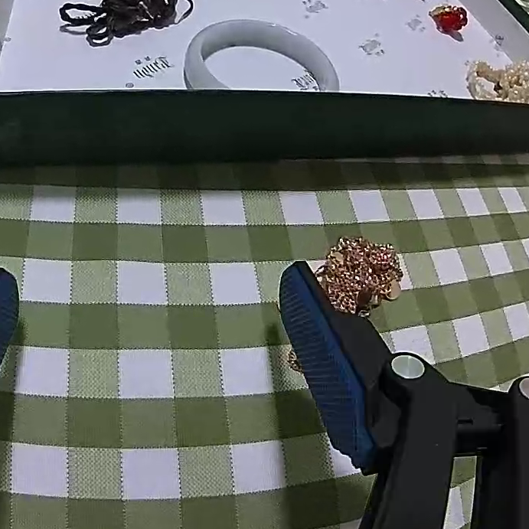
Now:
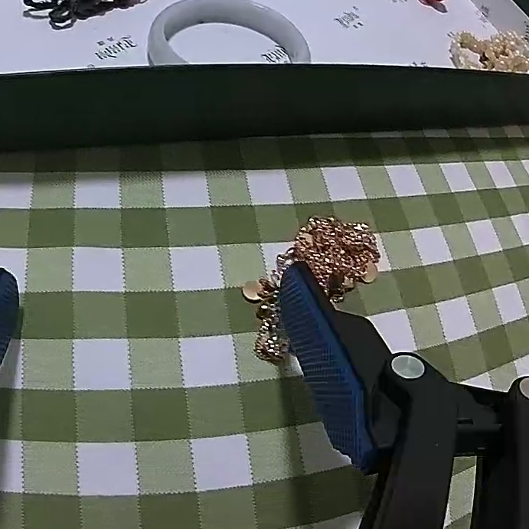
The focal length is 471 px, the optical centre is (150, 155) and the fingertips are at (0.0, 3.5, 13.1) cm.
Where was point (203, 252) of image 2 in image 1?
[240, 268]
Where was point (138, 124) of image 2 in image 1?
[180, 144]
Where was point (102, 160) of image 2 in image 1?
[142, 177]
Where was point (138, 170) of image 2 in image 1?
[178, 188]
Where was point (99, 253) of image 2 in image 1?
[142, 267]
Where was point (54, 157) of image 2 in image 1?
[96, 172]
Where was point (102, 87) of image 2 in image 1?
[145, 107]
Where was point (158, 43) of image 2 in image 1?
[195, 65]
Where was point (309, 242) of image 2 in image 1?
[340, 261]
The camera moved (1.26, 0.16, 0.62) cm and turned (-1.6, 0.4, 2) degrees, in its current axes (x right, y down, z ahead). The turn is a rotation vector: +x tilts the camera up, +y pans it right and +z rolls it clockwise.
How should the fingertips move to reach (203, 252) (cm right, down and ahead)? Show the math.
Match in image 1: (240, 268)
Lens distortion: small
Corrected for the turn = (240, 268) rotated by (1.6, -0.4, -2) degrees = (240, 251)
Disparity in x = 240 - 203 = 37 px
Pixels from centre = 240 - 150 = 90 px
Depth = (focal length * move right - pixels from centre * move ahead) / disparity = (471 * 1.26 - 90 * 0.62) / 37 = (593.46 - 55.8) / 37 = 537.66 / 37 = 14.5 cm
Right of the camera = (x - centre x) * depth / focal length = (203 - 150) * 14.5 / 471 = 1.6 cm
Down from the camera = (y - centre y) * depth / focal length = (252 - 155) * 14.5 / 471 = 3.0 cm
Offset = (right, down, depth) - fingertips = (1.6, 3.0, 14.5) - (0.0, 3.5, 13.1) = (1.6, -0.5, 1.4) cm
Between the fingers? maybe
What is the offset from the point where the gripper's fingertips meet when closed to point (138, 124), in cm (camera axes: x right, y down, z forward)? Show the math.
Match in image 1: (180, 144)
Lens distortion: small
Corrected for the turn = (180, 144) rotated by (1.6, -0.4, -2) degrees = (176, 130)
Disparity in x = 176 - 138 = 38 px
Pixels from centre = 176 - 150 = 26 px
Depth = (focal length * move right - pixels from centre * move ahead) / disparity = (471 * 1.26 - 26 * 0.62) / 38 = (593.46 - 16.12) / 38 = 577.34 / 38 = 15.2 cm
Right of the camera = (x - centre x) * depth / focal length = (138 - 150) * 15.2 / 471 = -0.4 cm
Down from the camera = (y - centre y) * depth / focal length = (124 - 155) * 15.2 / 471 = -1.0 cm
Offset = (right, down, depth) - fingertips = (-0.4, -1.0, 15.2) - (0.0, 3.5, 13.1) = (-0.4, -4.5, 2.1) cm
Between the fingers? no
